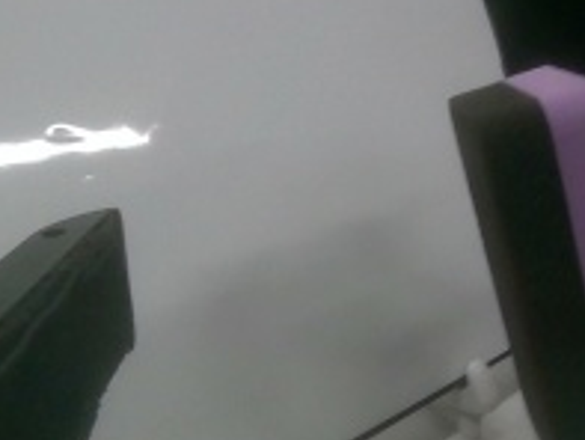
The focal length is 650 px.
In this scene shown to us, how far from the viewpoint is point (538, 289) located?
0.467 ft

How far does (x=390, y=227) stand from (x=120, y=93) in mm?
124

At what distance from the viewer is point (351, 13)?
290 mm

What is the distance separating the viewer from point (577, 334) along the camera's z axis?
142 mm

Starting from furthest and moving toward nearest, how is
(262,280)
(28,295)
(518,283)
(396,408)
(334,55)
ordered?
(334,55), (396,408), (262,280), (518,283), (28,295)

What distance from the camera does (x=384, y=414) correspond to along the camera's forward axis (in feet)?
0.82

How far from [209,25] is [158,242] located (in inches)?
3.36

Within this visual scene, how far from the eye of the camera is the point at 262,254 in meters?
0.23

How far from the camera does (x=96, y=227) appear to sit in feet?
0.30

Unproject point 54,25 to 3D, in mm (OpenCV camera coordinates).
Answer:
(-73, -60, 203)

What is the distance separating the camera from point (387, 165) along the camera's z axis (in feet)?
0.92

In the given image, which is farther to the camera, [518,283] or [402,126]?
[402,126]

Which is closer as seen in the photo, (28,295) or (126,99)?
(28,295)

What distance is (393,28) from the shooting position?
1.006ft

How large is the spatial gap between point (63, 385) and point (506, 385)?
29.2 cm

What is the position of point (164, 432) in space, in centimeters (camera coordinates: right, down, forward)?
(-3.8, 6.3, 19.7)

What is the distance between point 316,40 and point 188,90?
72 millimetres

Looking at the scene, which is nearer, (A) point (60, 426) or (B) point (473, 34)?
(A) point (60, 426)

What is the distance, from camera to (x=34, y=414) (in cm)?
7.1

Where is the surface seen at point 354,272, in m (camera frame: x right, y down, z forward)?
(0.025, 0.020, 0.256)

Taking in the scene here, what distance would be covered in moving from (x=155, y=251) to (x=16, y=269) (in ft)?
0.42

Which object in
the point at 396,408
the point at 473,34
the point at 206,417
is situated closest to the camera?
the point at 206,417

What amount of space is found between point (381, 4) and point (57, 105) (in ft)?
0.56
